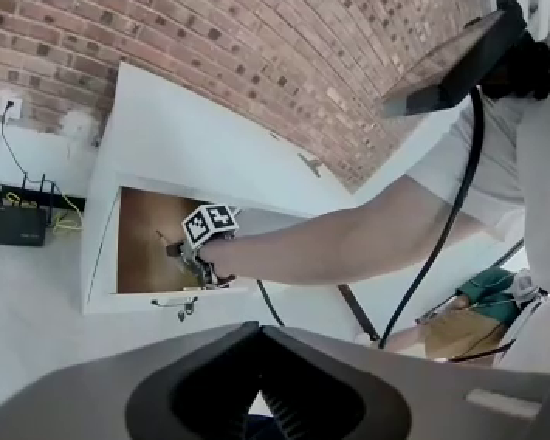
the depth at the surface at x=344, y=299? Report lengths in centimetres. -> 205.8
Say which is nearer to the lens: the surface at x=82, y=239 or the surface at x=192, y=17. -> surface at x=192, y=17
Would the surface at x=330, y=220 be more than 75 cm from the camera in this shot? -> No
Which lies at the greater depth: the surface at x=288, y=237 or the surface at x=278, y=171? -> surface at x=278, y=171
